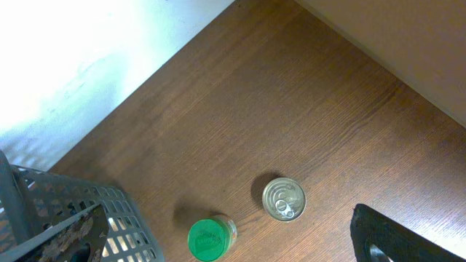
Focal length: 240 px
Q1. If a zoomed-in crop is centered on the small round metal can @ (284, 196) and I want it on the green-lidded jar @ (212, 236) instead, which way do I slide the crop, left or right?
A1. left

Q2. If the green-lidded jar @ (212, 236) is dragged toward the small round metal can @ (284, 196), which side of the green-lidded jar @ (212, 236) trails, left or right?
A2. left

